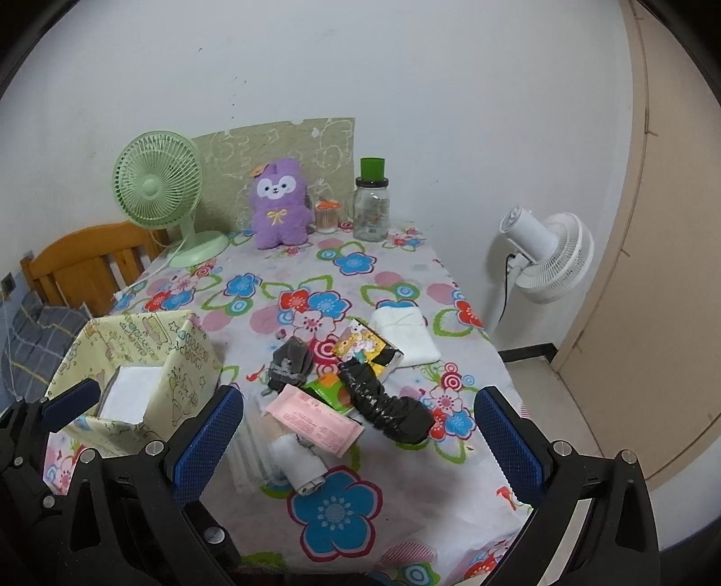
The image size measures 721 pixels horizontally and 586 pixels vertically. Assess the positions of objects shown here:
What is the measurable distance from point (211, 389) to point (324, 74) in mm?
684

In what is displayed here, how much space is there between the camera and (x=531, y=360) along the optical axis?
1.243 m

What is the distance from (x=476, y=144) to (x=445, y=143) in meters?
0.093

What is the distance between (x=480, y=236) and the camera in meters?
0.789

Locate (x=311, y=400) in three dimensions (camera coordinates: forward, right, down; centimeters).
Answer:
(26.0, -4.6, 9.0)

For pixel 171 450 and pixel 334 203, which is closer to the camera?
pixel 171 450

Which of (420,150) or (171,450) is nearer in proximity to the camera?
(171,450)

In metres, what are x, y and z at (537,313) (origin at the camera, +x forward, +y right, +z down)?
(1.042, 0.790, 0.022)

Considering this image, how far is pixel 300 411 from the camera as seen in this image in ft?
0.823

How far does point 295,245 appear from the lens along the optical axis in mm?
605

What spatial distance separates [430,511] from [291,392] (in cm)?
18.1

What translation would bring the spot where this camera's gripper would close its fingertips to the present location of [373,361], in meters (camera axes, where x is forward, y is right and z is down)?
(0.174, 0.015, 0.022)

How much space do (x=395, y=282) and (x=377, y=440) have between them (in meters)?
0.292

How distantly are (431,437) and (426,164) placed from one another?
65.3cm

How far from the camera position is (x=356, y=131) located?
583 mm

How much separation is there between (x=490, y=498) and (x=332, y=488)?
0.151m

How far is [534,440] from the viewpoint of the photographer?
2.66 inches

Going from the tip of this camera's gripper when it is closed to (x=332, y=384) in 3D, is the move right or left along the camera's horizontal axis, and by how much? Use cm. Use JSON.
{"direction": "left", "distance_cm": 2.8}

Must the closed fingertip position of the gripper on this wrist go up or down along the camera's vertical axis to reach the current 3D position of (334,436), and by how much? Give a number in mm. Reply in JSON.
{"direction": "down", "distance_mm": 80}

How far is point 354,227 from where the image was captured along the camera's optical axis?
0.613 m

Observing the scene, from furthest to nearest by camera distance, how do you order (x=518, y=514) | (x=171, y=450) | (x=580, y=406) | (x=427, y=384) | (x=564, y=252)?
1. (x=580, y=406)
2. (x=564, y=252)
3. (x=427, y=384)
4. (x=518, y=514)
5. (x=171, y=450)

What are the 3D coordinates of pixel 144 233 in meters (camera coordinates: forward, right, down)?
(0.606, -0.617, -0.217)

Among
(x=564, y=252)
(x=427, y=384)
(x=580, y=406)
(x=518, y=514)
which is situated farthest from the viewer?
(x=580, y=406)

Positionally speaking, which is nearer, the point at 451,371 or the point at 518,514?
the point at 518,514

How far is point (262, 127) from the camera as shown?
1.790ft

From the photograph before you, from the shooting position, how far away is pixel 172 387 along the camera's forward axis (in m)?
0.203

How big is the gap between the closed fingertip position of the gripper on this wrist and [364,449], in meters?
0.158
